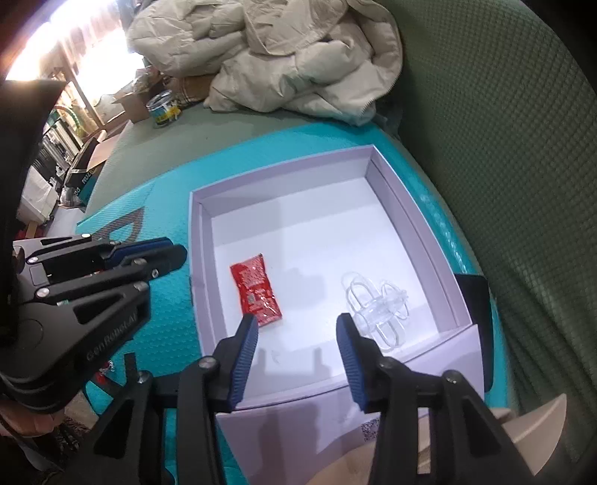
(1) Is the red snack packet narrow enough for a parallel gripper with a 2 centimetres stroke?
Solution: No
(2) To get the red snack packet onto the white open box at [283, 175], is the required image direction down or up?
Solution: up
